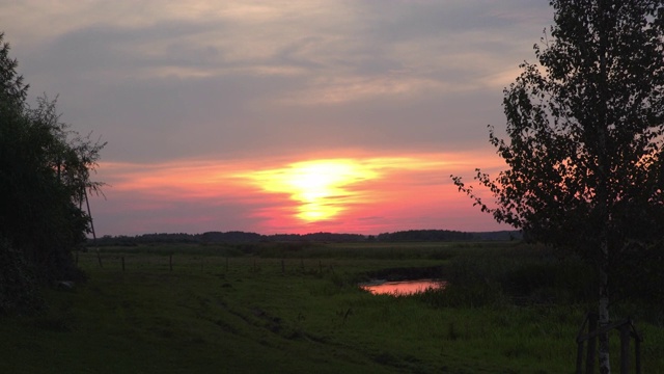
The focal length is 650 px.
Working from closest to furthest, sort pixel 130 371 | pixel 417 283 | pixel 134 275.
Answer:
pixel 130 371, pixel 134 275, pixel 417 283

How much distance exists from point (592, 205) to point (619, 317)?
73.2 feet

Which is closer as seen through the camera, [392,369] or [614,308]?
[392,369]

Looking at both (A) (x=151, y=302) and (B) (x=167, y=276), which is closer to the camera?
(A) (x=151, y=302)

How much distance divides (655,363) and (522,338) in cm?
552

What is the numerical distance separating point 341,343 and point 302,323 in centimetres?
558

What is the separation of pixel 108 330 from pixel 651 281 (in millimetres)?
19359

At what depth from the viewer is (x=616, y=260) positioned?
14664 mm

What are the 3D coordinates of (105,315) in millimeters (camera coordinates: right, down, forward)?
(-10225, 5779, 29297)

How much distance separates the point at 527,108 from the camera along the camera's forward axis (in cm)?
1620

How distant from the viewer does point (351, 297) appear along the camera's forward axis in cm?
4362

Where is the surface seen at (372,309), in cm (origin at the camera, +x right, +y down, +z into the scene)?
(235, 698, 3719)

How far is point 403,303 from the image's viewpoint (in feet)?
129

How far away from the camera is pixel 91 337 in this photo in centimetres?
2345

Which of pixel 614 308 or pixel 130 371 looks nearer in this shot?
pixel 130 371

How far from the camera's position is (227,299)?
40.4 m

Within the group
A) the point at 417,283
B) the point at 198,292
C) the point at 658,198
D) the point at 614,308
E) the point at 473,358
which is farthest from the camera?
the point at 417,283

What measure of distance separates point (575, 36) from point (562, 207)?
412 cm

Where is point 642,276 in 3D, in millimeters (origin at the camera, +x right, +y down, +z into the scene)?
(6985, 2017, 14602)

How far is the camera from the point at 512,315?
34.1m

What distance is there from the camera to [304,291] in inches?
1935

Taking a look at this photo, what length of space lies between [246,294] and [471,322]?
17.3 m

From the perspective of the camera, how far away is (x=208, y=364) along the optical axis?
66.2ft
